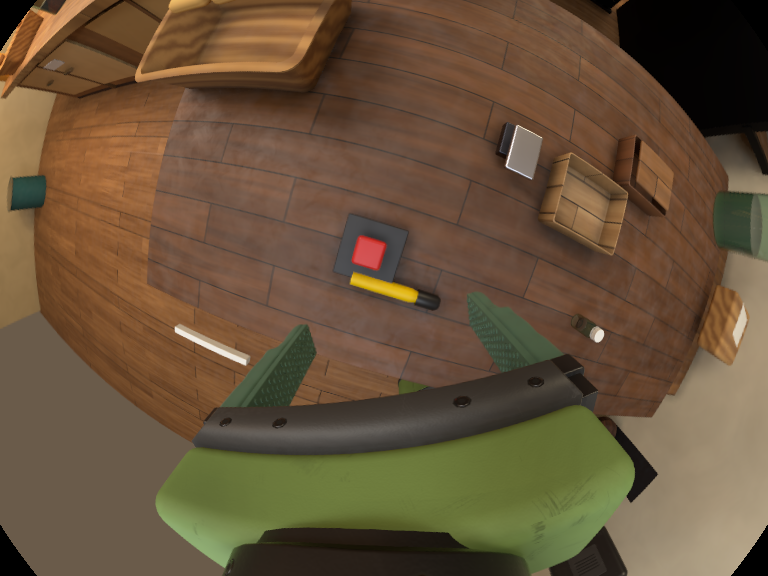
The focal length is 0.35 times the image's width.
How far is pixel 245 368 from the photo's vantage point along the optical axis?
4.821 feet

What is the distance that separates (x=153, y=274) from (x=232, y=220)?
27.6 cm

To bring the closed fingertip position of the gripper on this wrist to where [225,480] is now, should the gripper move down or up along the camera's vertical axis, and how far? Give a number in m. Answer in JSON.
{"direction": "down", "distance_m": 0.019}

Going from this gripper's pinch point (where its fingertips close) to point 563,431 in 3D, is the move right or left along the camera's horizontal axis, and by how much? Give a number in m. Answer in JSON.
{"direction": "right", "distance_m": 0.034}

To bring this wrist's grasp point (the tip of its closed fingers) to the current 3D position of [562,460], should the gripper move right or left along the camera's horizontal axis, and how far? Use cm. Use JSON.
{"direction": "right", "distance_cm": 3.0}

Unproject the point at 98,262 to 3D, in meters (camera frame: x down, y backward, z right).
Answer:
(-0.211, -1.344, -2.359)

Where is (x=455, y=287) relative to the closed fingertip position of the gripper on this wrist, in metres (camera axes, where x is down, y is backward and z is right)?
(-0.027, -0.273, 0.120)

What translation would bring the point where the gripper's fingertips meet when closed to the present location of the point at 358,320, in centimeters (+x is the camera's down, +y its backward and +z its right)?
(3.2, -29.5, -4.8)

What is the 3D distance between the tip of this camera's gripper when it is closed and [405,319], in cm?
29.4

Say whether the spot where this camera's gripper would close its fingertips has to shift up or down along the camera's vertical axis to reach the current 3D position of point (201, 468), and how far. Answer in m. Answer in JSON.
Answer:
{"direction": "down", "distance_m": 0.020}

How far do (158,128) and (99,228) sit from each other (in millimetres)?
1005

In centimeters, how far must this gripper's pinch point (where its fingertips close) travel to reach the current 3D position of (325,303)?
30.8

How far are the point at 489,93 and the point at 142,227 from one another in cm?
200.0

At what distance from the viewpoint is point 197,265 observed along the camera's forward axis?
1.524ft

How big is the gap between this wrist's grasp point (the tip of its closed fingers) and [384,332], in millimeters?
303

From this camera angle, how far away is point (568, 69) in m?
0.332

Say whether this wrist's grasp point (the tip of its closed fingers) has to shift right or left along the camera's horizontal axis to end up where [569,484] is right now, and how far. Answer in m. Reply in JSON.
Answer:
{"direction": "right", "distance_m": 0.029}

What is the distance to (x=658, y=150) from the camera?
1.151 feet

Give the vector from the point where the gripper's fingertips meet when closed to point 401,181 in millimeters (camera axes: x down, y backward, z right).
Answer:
(-198, -232, 25)

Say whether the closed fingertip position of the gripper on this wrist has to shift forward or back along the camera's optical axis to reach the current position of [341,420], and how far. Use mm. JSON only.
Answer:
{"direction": "back", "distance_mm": 119}
